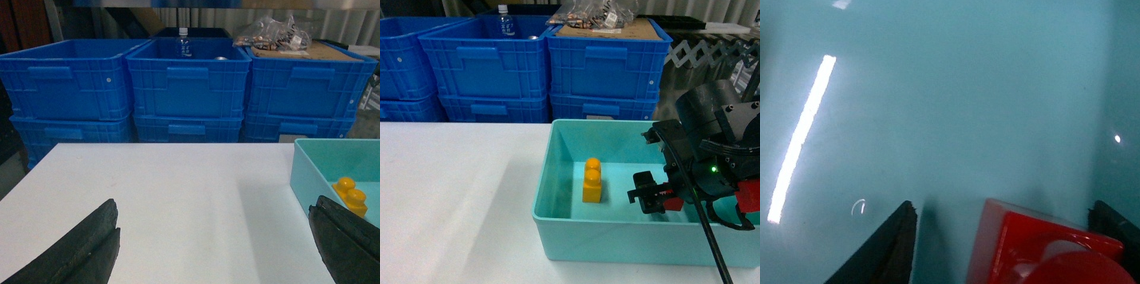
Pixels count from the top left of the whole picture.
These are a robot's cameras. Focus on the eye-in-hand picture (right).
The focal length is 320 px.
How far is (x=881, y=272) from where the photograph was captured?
0.071 metres

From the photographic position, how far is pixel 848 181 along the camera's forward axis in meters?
0.113

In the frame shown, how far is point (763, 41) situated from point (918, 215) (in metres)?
0.084

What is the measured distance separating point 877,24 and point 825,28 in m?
0.019

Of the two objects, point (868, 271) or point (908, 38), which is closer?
point (868, 271)

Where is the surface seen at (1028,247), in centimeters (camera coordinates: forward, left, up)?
(7.7, -1.9, -2.5)

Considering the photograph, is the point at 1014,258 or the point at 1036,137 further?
the point at 1036,137

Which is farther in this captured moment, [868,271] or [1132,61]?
[1132,61]

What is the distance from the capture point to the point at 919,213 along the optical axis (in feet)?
0.365

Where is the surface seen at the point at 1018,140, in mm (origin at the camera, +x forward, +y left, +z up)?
(114, -24, 0)

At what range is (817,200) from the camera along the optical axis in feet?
0.370

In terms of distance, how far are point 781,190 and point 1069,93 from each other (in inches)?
4.24

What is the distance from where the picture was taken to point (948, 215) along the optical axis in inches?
4.38

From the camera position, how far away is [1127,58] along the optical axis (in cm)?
11.8

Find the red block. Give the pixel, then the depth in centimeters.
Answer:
[1048, 268], 6.4 centimeters

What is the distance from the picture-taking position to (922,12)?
0.119m

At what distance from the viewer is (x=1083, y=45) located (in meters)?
0.118
